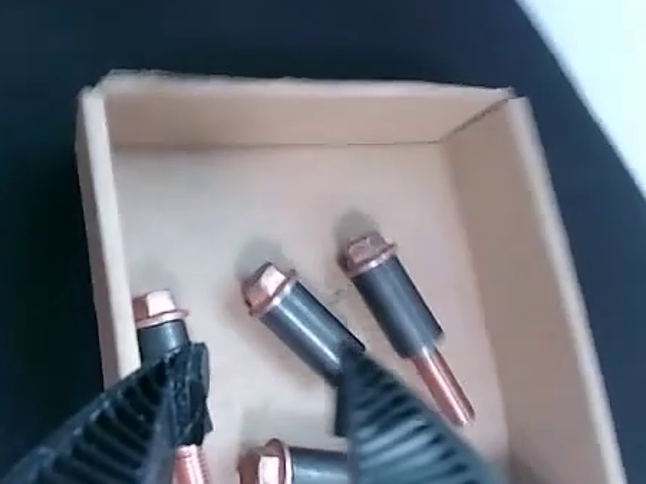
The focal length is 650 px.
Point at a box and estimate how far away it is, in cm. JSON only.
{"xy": [546, 326], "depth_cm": 24.0}
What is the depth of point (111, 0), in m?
0.26
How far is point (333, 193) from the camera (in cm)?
25.7
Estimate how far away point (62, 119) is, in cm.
23.4
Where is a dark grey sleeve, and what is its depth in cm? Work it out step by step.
Location: (398, 299)
Edge pixels: (374, 267), (424, 350)
Size in the image = √((424 − 374)² + (350 − 267)²) = 97 px
Actual size ≈ 3.6 cm
Depth = focal length × actual size ÷ size in the image = 650 × 3.6 ÷ 97 = 24.1 cm
